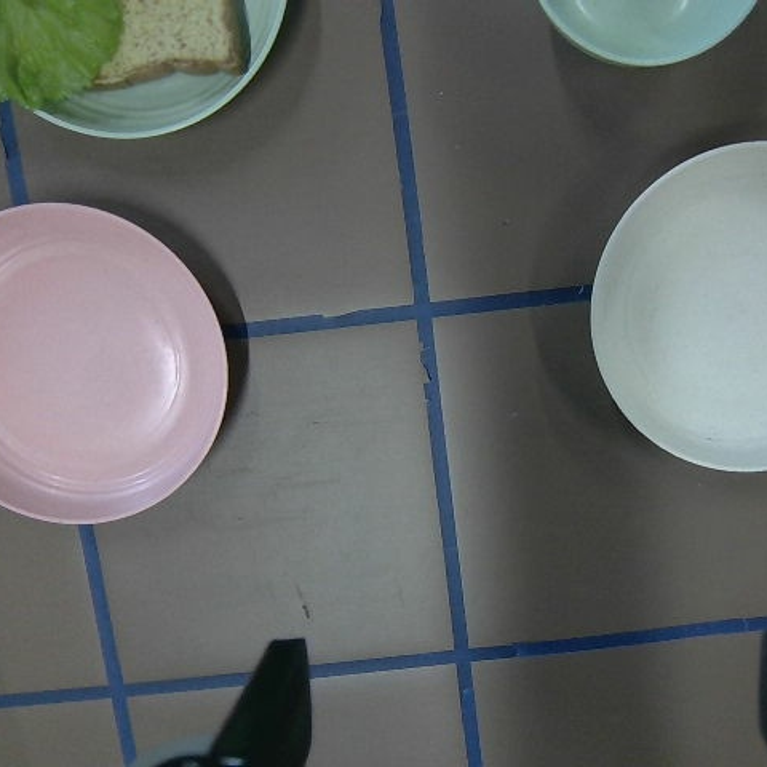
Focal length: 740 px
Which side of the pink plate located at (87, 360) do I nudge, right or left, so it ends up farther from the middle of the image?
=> right
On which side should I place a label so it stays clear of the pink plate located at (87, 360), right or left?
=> right
